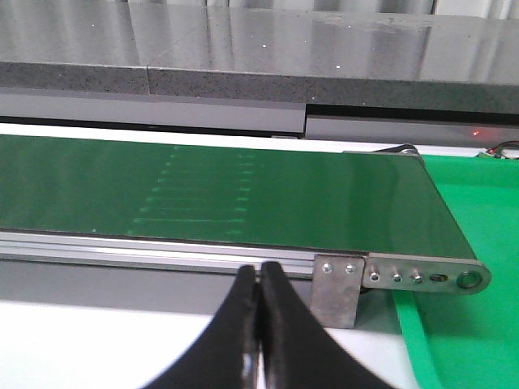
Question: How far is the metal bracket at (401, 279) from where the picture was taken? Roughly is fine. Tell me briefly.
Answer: Estimated at 27 cm.

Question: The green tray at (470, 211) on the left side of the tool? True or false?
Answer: False

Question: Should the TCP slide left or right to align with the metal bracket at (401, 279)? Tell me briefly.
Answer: Right!

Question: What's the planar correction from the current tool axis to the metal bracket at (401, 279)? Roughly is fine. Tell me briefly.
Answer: Move 9 cm to the right and 8 cm down.

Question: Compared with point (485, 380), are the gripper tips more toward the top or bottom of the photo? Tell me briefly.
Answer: The gripper tips are closer to the top edge than point (485, 380).

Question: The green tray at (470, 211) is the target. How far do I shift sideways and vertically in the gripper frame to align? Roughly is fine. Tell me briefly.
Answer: You'd move 23 cm to the right and 11 cm down.

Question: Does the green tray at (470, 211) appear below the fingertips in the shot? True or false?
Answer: False.

